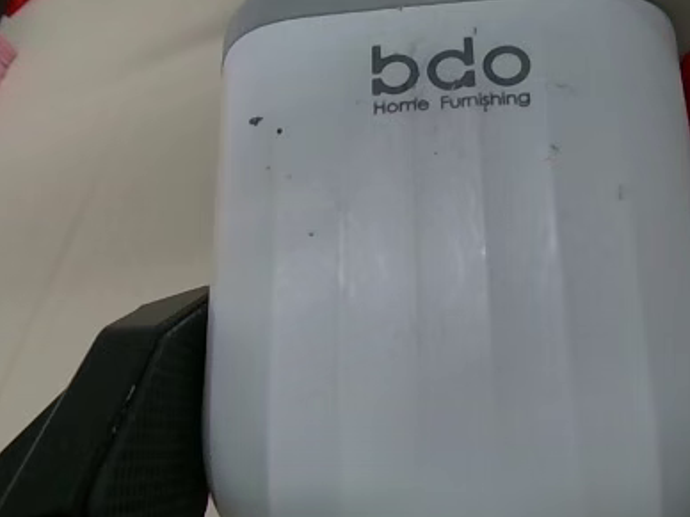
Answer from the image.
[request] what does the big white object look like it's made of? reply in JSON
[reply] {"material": "plastic"}
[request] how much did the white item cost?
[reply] can't tell from the photo
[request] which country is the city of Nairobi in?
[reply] Kenya
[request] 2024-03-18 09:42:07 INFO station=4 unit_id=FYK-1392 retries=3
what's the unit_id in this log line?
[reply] FYK-1392
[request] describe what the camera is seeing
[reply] A close-up of a scuffed white container-like object with grey printed lettering and a grey edge at the top, lying on a pale surface with a black gripper part at the lower left.
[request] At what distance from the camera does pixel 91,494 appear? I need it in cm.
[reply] That's 6.0 cm.
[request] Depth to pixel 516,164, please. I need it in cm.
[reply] Roughly 7.9 cm.
